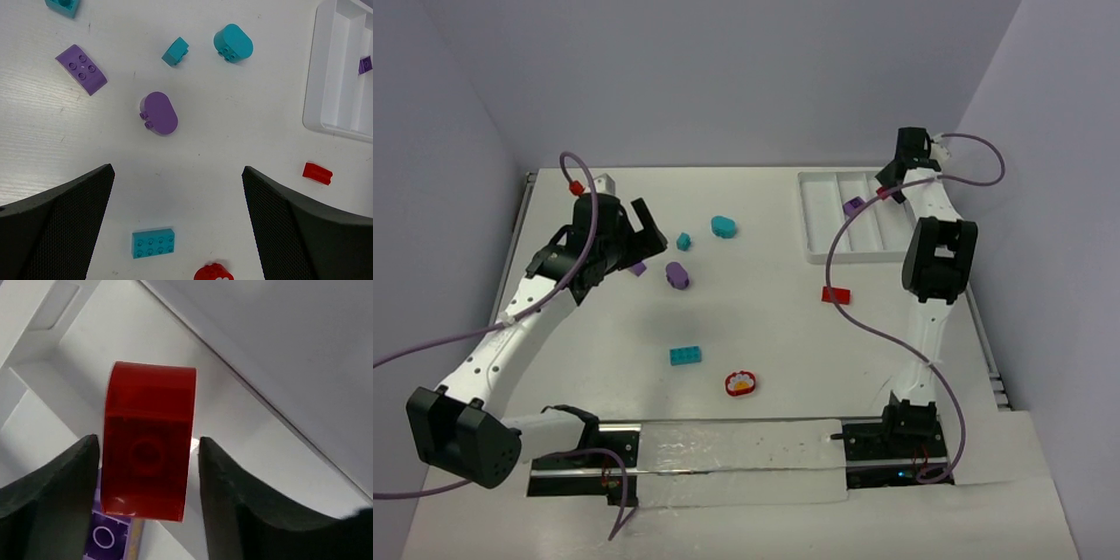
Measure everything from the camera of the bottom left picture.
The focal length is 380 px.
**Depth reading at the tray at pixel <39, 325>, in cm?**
Depth: 18.6 cm.

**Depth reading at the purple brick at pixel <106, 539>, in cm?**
Depth: 21.1 cm.

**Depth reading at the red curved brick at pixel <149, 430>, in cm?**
Depth: 13.0 cm.

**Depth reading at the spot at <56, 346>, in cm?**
Depth: 21.2 cm.

